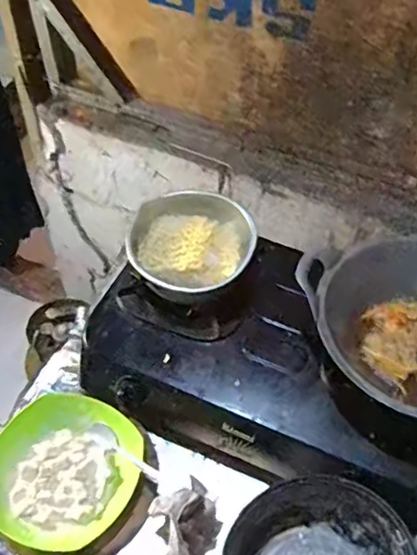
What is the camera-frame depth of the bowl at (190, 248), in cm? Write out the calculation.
Opposite edges: (125, 247), (256, 247)
True size across the view ~ 21.1 cm
Size in the image = 256 - 125 = 131 px
Focal length ~ 550 px
Distance = focal length * true size / size in the image = 550 * 21.1 / 131 = 88.6 cm
